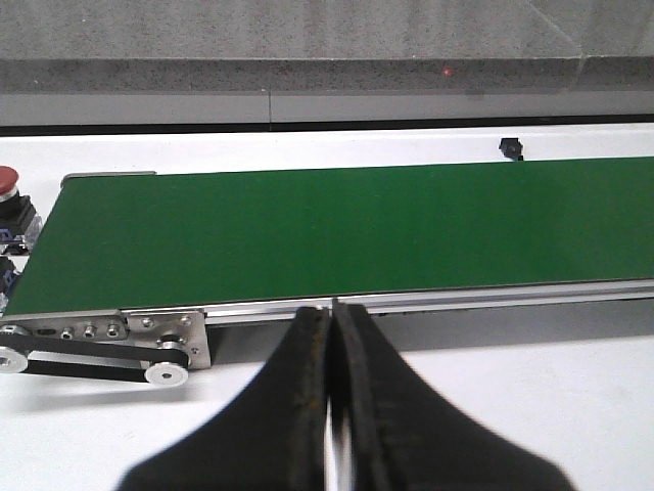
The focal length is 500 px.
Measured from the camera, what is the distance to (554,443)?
0.34 m

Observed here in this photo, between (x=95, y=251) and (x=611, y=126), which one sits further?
(x=611, y=126)

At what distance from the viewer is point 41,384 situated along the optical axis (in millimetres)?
367

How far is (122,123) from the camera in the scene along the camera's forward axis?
0.62 m

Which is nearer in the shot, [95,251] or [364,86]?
[95,251]

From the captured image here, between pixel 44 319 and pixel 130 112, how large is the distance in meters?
0.35

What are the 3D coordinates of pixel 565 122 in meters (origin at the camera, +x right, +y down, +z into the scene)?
(0.316, -0.133, 0.670)

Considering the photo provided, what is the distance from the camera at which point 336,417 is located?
0.11 metres

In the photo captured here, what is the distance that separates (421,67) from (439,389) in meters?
0.37

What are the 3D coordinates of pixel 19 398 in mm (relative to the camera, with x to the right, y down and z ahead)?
(-218, 124, 358)

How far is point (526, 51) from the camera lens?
1.975 ft

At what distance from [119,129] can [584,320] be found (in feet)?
1.80

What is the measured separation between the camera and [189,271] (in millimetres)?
361

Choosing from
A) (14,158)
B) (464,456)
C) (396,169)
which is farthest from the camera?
(14,158)

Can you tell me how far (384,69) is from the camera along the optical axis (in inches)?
22.93

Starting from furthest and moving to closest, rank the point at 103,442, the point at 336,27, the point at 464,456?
the point at 336,27 > the point at 103,442 > the point at 464,456

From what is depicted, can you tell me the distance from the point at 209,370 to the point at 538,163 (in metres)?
0.34

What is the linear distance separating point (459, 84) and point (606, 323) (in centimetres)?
31.9

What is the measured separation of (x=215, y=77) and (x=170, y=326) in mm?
333

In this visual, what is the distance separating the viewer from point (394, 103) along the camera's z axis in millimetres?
631

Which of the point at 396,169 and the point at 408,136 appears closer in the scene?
the point at 396,169

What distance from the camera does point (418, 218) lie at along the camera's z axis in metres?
0.41

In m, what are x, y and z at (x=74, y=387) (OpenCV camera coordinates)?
(-0.184, 0.119, 0.366)
